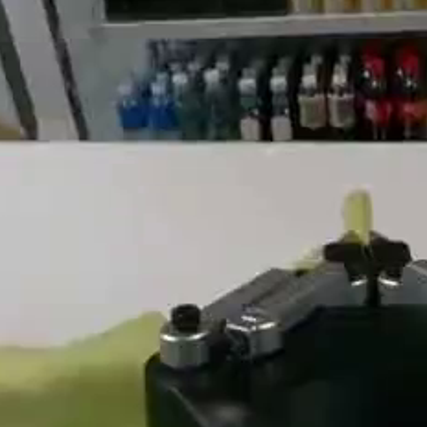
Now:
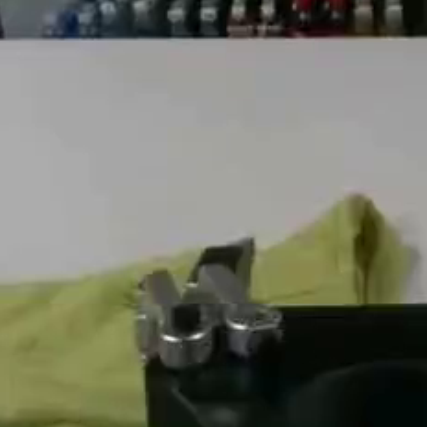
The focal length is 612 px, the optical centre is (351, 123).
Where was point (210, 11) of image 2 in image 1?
[281, 81]
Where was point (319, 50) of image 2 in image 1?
[393, 158]
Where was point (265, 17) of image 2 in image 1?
[337, 86]
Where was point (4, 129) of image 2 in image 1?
[48, 262]
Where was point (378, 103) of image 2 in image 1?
out of view
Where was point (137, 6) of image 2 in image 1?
[209, 76]
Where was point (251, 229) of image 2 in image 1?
out of view
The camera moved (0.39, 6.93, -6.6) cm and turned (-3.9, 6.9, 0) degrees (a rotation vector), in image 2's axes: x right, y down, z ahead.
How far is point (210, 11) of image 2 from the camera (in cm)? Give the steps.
Same point in image 1: (281, 81)
Lens distortion: small
Corrected for the turn = (281, 81) rotated by (3.9, -6.9, 0) degrees = (204, 37)
Shift in y = 37 − 11 = 26 px
Pixels from centre = 37 − 123 = -86 px
Depth = (focal length × move down − pixels from centre × move ahead) / shift = (612 × 6.93 − (-86) × (-6.6)) / 26 = (4241.16 − 567.6) / 26 = 3673.56 / 26 = 141.3 cm
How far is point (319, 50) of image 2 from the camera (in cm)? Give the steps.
Same point in image 1: (393, 158)
Lens distortion: small
Corrected for the turn = (393, 158) rotated by (3.9, -6.9, 0) degrees = (319, 116)
Shift in y = 116 − 50 = 66 px
Pixels from centre = 116 − 123 = -7 px
Depth = (focal length × move down − pixels from centre × move ahead) / shift = (612 × 6.93 − (-7) × (-6.6)) / 66 = (4241.16 − 46.2) / 66 = 4194.96 / 66 = 63.6 cm
